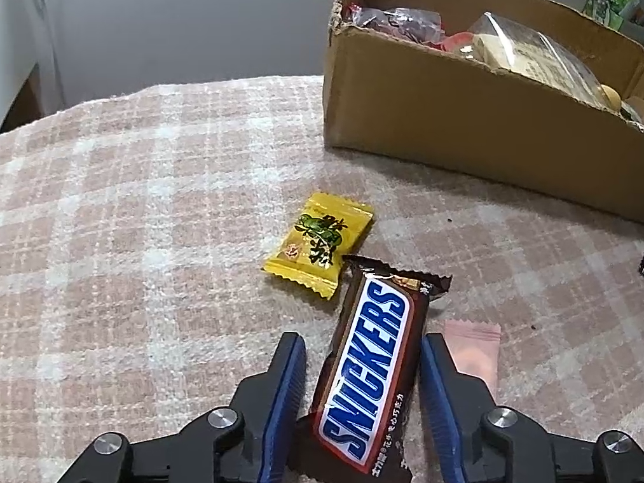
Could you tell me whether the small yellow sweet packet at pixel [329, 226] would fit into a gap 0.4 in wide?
No.
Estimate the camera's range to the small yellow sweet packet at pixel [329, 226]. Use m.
0.15 m.
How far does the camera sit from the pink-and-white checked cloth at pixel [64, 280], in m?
0.12 m.
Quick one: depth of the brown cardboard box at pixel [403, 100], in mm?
155 mm.
